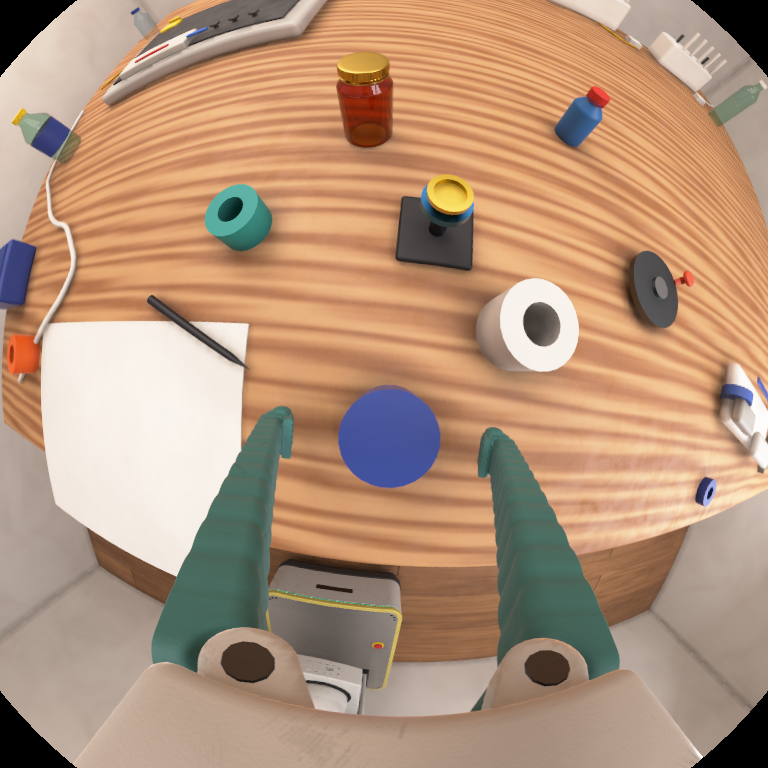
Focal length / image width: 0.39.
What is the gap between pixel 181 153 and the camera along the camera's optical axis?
31.0 centimetres

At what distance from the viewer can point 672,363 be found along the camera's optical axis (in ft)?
1.058

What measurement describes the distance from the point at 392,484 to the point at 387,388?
87 millimetres

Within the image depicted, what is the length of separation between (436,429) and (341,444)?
3.32 inches

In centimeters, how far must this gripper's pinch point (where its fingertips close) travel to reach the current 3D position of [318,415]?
8.6

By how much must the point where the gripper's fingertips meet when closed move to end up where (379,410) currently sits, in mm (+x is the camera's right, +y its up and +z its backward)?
(-7, 35, 44)

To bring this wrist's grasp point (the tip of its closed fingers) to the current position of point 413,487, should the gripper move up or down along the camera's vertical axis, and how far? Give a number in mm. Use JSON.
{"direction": "down", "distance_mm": 64}

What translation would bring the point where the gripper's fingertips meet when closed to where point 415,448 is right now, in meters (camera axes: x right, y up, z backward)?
(0.025, 0.001, 0.043)

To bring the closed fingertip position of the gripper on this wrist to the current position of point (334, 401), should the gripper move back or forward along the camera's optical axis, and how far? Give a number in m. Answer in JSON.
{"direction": "forward", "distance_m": 0.031}

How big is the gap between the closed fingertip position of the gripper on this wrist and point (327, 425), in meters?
0.075

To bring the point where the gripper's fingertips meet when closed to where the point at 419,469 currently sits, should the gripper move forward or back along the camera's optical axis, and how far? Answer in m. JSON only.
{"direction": "back", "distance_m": 0.042}

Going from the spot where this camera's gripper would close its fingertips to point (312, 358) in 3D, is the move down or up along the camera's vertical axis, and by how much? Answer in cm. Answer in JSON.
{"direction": "up", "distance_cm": 8.6}

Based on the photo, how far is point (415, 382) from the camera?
327 millimetres

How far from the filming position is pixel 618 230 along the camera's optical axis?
31.3cm

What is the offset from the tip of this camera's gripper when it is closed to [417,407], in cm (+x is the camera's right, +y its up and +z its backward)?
(2.6, 3.7, 4.5)

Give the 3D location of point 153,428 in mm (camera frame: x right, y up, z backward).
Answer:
(-328, -63, -329)

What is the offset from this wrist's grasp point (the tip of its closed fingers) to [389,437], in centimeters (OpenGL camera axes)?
(0.2, 1.1, 4.3)

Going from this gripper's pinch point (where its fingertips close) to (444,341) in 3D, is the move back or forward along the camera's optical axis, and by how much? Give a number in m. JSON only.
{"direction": "forward", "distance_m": 0.027}

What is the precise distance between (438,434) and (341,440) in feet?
0.279

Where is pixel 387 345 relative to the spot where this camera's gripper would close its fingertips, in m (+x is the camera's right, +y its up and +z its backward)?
(0.001, 0.100, -0.028)
